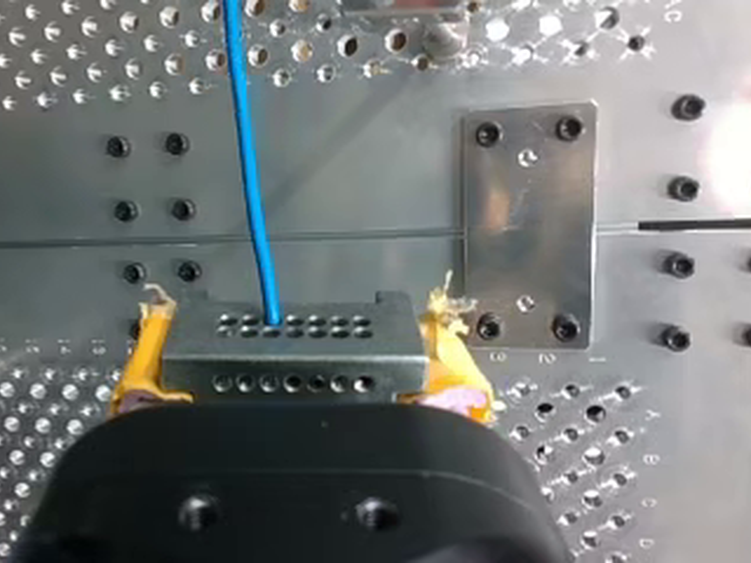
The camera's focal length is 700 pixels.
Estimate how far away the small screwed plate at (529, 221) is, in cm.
28.9
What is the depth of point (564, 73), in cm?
28.2
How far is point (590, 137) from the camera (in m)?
0.282
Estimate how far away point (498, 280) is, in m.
0.301
